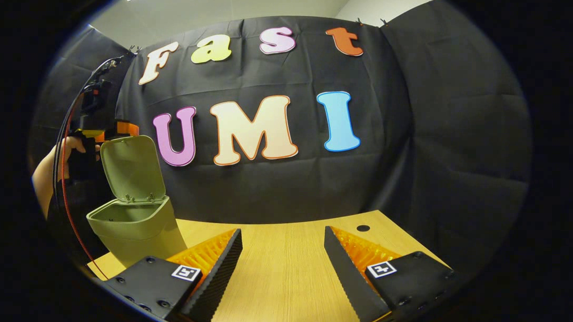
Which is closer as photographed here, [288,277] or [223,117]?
[288,277]

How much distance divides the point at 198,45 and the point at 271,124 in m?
0.735

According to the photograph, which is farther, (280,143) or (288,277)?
(280,143)

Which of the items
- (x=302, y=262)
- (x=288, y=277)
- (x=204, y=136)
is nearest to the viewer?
(x=288, y=277)

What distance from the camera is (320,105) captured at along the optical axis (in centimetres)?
74.4

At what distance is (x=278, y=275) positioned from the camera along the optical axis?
401mm

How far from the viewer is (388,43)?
0.722 m

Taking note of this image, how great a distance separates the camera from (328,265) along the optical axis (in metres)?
0.433

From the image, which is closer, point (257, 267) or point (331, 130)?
point (257, 267)

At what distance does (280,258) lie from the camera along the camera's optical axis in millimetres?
496

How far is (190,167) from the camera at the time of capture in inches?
28.47

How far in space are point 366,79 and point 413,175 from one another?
68.4 centimetres

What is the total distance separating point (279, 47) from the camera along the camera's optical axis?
0.716 meters

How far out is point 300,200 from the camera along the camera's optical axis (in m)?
0.774

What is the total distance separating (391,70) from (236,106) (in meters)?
0.932

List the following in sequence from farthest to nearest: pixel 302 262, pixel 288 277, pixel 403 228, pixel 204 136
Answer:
pixel 403 228 → pixel 204 136 → pixel 302 262 → pixel 288 277

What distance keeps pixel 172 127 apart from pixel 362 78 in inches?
40.79

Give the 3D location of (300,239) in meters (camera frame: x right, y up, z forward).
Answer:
(0.058, -0.360, 0.611)

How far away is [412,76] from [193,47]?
4.322 ft

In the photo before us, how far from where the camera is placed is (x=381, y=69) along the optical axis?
0.734 metres

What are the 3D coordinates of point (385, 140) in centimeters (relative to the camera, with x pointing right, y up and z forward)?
(51.5, 11.4, 76.0)

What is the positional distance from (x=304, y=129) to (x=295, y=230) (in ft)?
1.690

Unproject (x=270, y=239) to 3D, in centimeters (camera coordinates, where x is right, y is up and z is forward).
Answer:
(-6.1, -36.7, 62.0)
